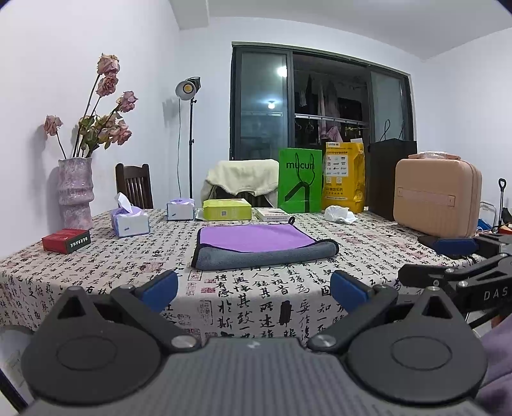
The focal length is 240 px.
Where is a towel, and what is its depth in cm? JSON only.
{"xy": [256, 245], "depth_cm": 55.1}
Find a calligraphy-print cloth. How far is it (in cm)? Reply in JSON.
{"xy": [256, 307], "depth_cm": 33.1}
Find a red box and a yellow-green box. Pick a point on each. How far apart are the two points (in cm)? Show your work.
Red box: at (66, 240), depth ~ 42.8 cm
Yellow-green box: at (227, 209), depth ~ 82.2 cm
Offset across the image ~ 35.5 cm
Depth offset = 82.2 - 42.8 = 39.4 cm
Distance = sqrt(offset across the image**2 + depth offset**2) = sqrt(35.5**2 + 39.4**2) = 53.0 cm
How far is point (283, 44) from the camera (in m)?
2.15
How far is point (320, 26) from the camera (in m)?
2.12
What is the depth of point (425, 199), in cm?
58.3
